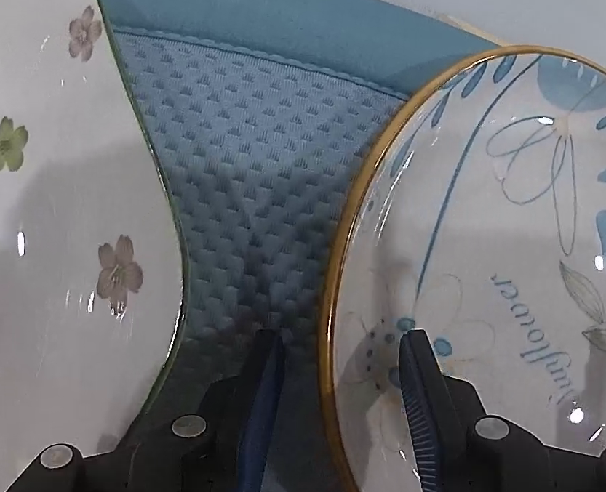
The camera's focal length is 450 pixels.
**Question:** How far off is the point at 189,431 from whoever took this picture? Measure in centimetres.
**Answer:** About 7.5 cm from the camera.

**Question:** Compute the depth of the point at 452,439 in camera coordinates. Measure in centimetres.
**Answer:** Looks like 7.6 cm.

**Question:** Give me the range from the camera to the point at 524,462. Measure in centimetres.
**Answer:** Around 6.4 cm.

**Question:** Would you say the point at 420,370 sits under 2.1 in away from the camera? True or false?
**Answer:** False

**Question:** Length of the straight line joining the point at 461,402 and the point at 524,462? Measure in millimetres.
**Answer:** Close to 23 mm.

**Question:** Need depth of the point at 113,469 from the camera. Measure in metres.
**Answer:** Roughly 0.069 m from the viewpoint.

